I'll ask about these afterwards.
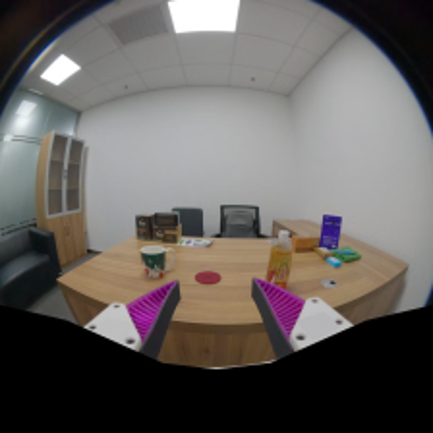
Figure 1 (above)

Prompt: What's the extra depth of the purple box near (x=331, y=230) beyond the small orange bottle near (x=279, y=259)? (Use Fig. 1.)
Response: That's about 1.1 ft.

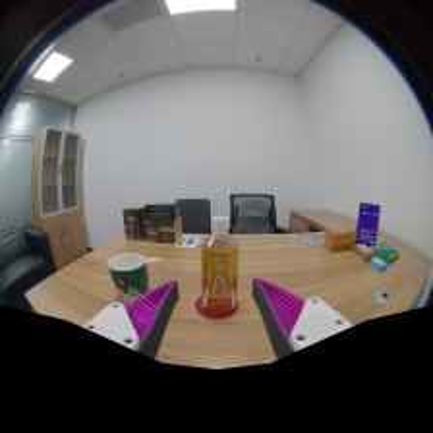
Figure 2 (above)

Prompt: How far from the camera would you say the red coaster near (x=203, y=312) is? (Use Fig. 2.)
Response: It's roughly 1.0 ft from the lens.

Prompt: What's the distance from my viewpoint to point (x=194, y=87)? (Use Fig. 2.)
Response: Roughly 5.1 ft.

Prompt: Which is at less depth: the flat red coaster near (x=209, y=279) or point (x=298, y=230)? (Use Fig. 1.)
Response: The flat red coaster near (x=209, y=279).

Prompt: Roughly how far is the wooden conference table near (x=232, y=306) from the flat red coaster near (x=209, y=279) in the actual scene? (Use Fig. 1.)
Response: Roughly 0.5 ft in a straight line.

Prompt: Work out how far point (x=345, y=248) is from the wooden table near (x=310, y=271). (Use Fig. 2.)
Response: It comes to 0.9 ft.

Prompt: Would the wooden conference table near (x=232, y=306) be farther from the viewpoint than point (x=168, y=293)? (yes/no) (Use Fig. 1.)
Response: yes

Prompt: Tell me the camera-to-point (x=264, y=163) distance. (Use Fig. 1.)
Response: Point (x=264, y=163) sits about 6.4 ft away.

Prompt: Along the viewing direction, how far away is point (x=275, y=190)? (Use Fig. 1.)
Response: Estimated at 6.6 ft.

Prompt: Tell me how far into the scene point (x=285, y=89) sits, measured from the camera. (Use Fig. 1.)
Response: That's 5.4 ft.

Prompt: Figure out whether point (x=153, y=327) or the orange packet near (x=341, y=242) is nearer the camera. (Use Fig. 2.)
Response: That would be point (x=153, y=327).

